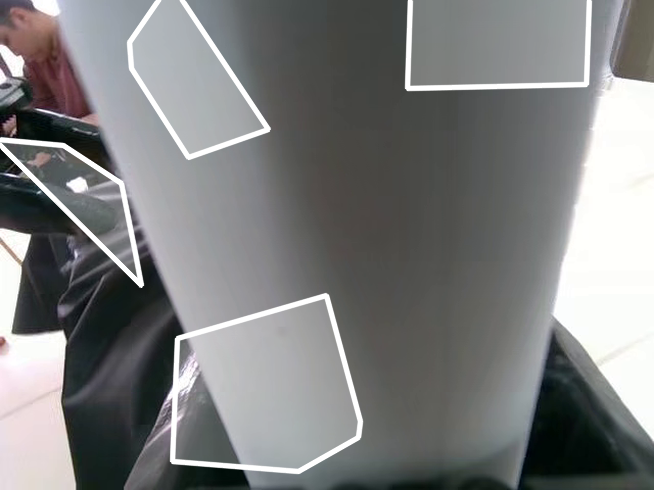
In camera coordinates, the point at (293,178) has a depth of 0.045m.
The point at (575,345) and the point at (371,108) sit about 0.053m from each other.
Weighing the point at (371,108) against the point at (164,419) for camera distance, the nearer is the point at (371,108).
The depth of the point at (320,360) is 0.055m.
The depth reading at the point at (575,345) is 0.066m.
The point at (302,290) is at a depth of 0.051m.
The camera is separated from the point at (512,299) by 0.053m.
